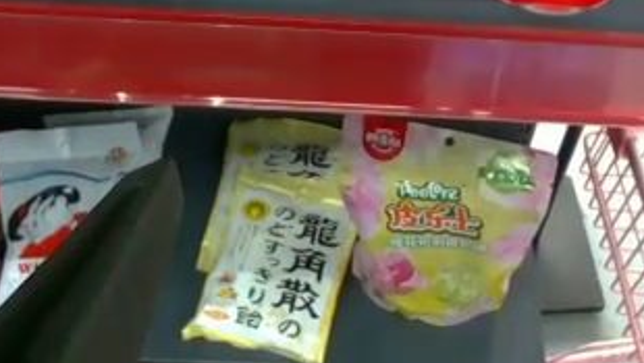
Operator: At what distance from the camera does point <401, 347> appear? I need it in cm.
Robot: Its depth is about 63.0 centimetres.
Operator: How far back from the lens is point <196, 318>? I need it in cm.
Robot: The camera is 63.6 centimetres from point <196, 318>.
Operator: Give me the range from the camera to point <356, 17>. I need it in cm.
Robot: Estimated at 27.5 centimetres.
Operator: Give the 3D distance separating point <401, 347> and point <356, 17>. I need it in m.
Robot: approx 0.424 metres
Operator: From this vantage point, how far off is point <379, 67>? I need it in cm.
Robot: It's roughly 28.2 centimetres from the lens.
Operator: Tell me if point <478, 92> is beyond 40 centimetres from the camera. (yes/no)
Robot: No
